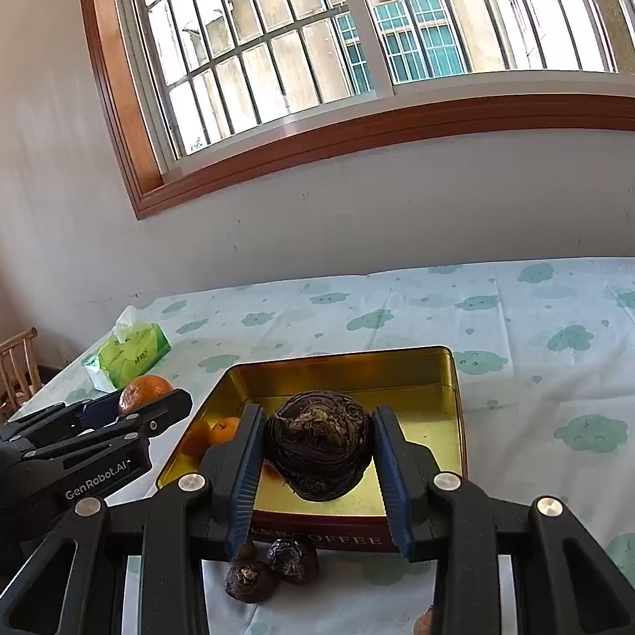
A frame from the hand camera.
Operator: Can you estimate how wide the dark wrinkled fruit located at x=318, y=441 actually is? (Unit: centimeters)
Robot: Somewhere near 3.5 centimeters.
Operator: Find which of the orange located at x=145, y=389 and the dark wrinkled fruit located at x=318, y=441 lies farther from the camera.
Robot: The orange is the farther one.
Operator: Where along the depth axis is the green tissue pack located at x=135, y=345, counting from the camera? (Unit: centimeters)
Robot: About 52.8 centimeters.
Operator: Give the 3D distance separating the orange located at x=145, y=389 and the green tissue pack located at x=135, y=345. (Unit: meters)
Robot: About 0.378 meters, straight-line.
